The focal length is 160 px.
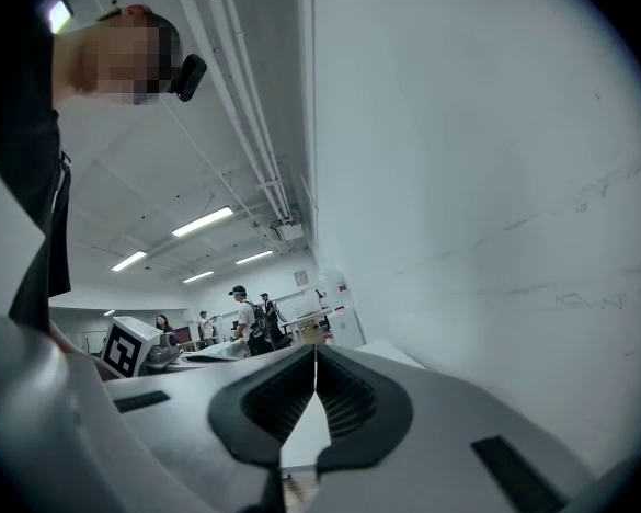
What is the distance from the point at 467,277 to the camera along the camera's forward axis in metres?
0.297

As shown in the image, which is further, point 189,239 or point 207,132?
point 189,239

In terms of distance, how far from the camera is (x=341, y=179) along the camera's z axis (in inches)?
34.69

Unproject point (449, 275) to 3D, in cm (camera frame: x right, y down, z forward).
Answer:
(32.2, 4.7, 35.1)

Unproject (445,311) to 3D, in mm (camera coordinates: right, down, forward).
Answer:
(352, 155, 391)

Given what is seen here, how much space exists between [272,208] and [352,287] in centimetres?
271.4

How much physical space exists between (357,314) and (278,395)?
1612 millimetres

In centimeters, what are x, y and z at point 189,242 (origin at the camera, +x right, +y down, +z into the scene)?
(-297.4, -31.6, 316.7)

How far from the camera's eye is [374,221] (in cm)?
68.0

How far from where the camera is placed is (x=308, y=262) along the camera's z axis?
4.253 metres

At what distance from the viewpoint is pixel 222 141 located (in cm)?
183.4

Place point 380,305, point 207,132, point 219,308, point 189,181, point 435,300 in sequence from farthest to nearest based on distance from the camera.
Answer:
point 219,308 → point 189,181 → point 207,132 → point 380,305 → point 435,300

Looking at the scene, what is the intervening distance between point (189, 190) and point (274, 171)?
5.612 ft

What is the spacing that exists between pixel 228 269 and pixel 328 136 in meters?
4.409

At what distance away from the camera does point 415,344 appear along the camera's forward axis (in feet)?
1.950

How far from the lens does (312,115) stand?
2.859 feet

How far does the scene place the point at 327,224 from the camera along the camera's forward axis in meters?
1.692

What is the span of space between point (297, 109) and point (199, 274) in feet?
15.216

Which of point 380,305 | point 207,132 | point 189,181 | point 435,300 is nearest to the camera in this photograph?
point 435,300

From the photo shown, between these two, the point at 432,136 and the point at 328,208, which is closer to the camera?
the point at 432,136

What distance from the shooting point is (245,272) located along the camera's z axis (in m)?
4.228

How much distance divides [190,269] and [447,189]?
18.071ft

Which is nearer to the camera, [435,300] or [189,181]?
[435,300]
